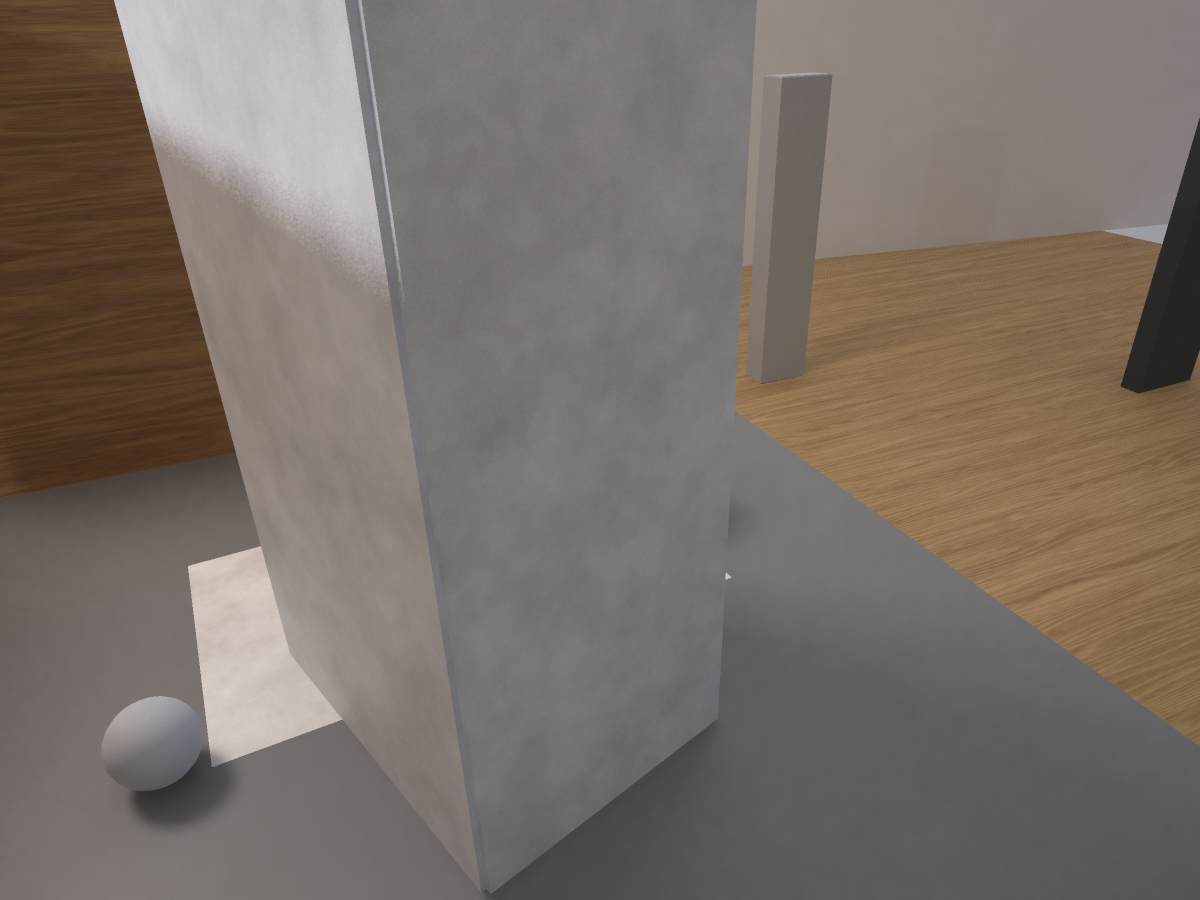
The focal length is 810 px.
- distance camera the ball at (152, 743)
Use inches.
- 19.5 inches
- Need the closer of pixel (554, 773) and pixel (695, 198) to the camera.
- Pixel (695, 198)
- Which is nearer to us in this shot, pixel (577, 610) or pixel (617, 783)?
- Pixel (577, 610)
- Is the gap between the camera and pixel (213, 298) smaller than 24 inches?
- Yes
- Checking: how far is pixel (695, 198) from the ball at (152, 743) in inches?
- 17.7 inches
- What's the depth to pixel (85, 855) in inches?
- 18.9 inches
